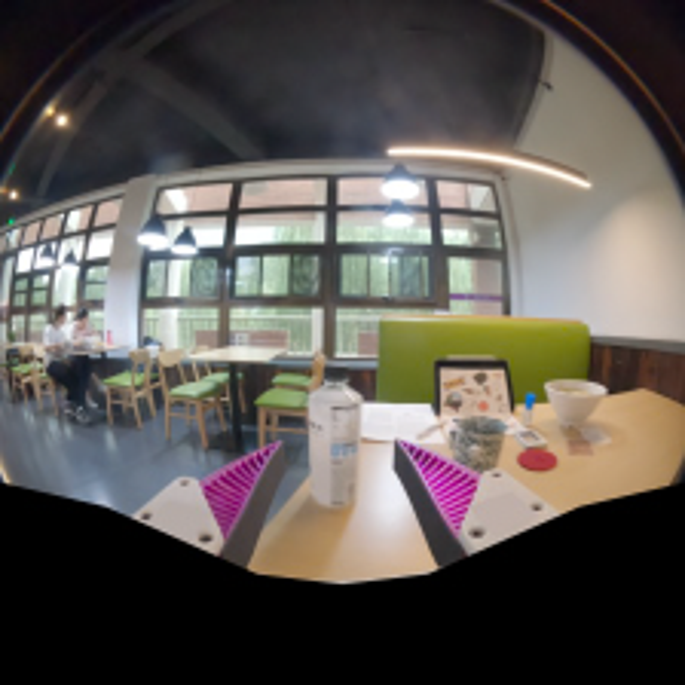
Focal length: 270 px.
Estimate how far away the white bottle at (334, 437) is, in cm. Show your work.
Actual size ~ 6.1 cm
Edges: (310, 437), (359, 437)
Size in the image = 359 - 310 = 49 px
Distance from the camera = focal length * actual size / size in the image = 270 * 6.1 / 49 = 33.6 cm
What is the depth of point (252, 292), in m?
3.179
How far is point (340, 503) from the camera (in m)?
0.300
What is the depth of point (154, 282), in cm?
279.1
